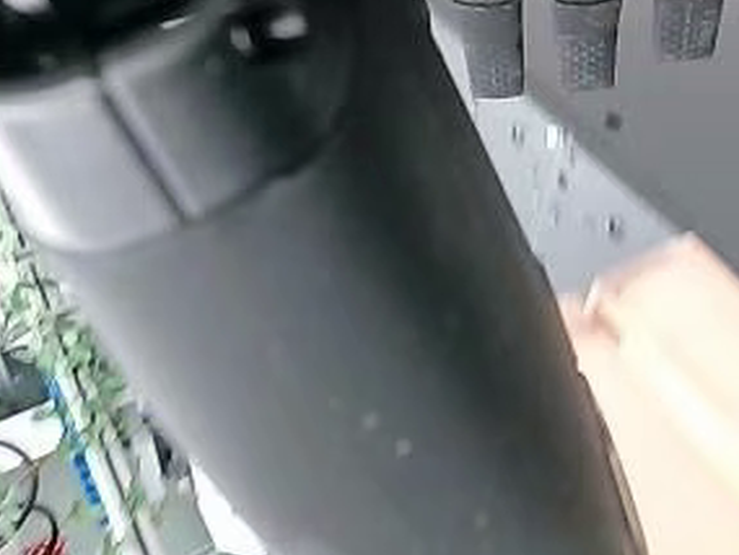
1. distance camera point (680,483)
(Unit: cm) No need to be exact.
32 cm.
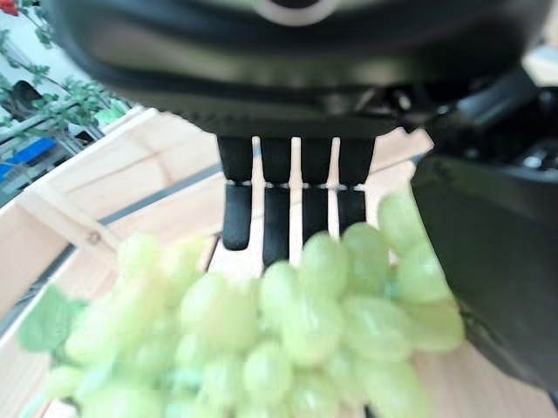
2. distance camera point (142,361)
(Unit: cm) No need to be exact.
11 cm.
